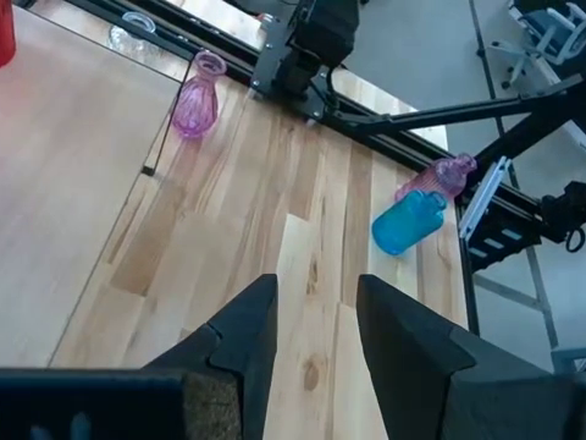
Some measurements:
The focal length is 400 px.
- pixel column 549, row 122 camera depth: 59.8cm
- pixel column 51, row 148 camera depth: 27.7cm
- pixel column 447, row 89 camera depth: 287.9cm
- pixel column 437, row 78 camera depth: 289.9cm
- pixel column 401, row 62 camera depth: 276.6cm
